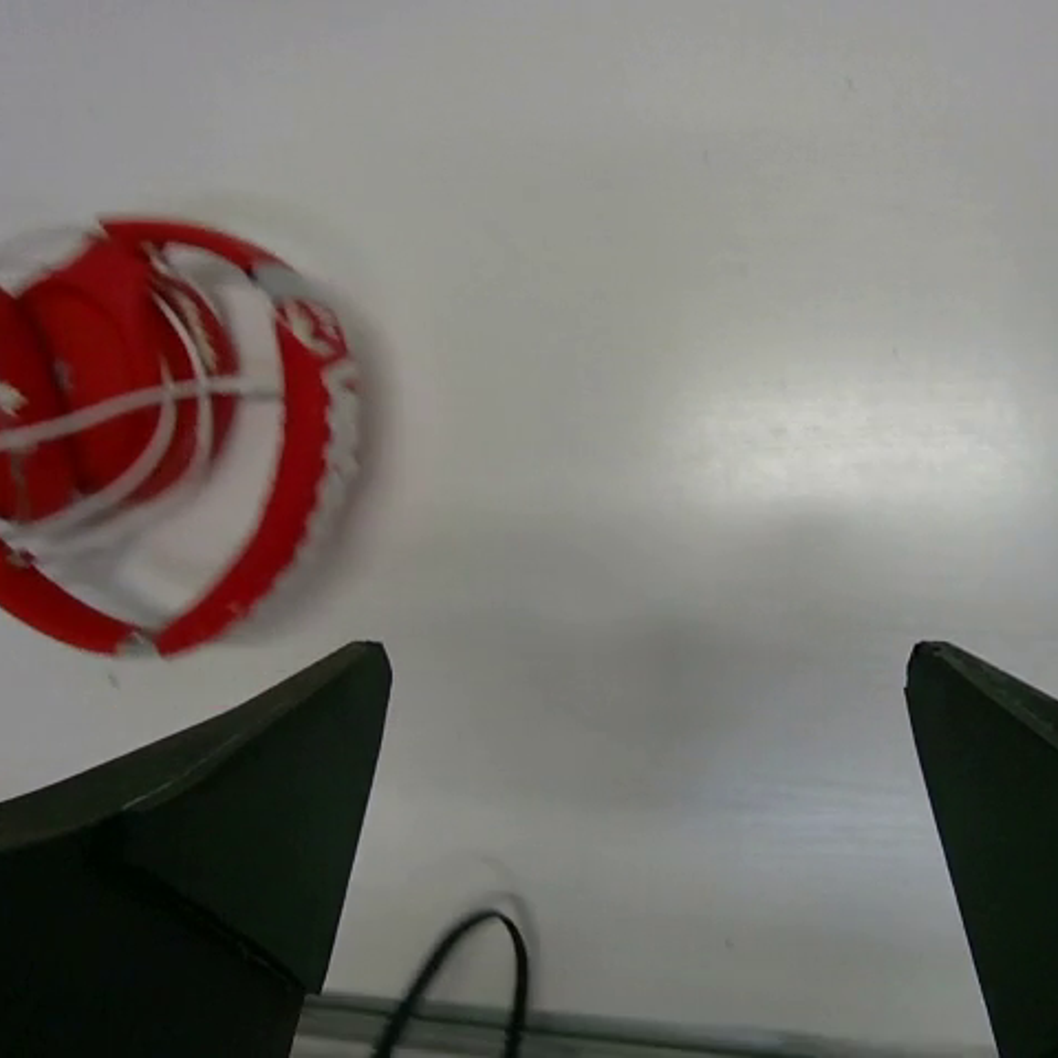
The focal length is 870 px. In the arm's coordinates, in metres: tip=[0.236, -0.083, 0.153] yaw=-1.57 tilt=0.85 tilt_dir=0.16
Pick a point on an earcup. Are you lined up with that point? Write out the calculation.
Earcup: at (7, 391)
Going straight down, the gripper lands at: (732, 587)
Error right in the image ≈ -0.243 m
Error up in the image ≈ 0.071 m
Image right, in the arm's axes = (cos(yaw), sin(yaw)) = (cos(-1.57), sin(-1.57)) = (0.001, -1.000)
Image up, in the arm's axes = (-sin(yaw), cos(yaw)) = (1.000, 0.001)
Move = error right * image right + error up * image up = -0.243 * (0.001, -1.000) + 0.071 * (1.000, 0.001) = (0.071, 0.243) m
Goal = tip + move = (0.236, -0.083) + (0.071, 0.243) = (0.307, 0.160) m
Distance to move = sqrt(0.071^2 + 0.243^2) = 0.253 m
Lined up (within 0.02 m)? 0.253 >= 0.02, so no
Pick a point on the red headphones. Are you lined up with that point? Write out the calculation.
Red headphones: at (69, 342)
Going straight down, the gripper lands at: (732, 587)
Error right in the image ≈ -0.234 m
Error up in the image ≈ 0.090 m
Image right, in the arm's axes = (cos(yaw), sin(yaw)) = (cos(-1.57), sin(-1.57)) = (0.001, -1.000)
Image up, in the arm's axes = (-sin(yaw), cos(yaw)) = (1.000, 0.001)
Move = error right * image right + error up * image up = -0.234 * (0.001, -1.000) + 0.090 * (1.000, 0.001) = (0.090, 0.234) m
Goal = tip + move = (0.236, -0.083) + (0.090, 0.234) = (0.326, 0.151) m
Distance to move = sqrt(0.090^2 + 0.234^2) = 0.251 m
Lined up (within 0.02 m)? 0.251 >= 0.02, so no
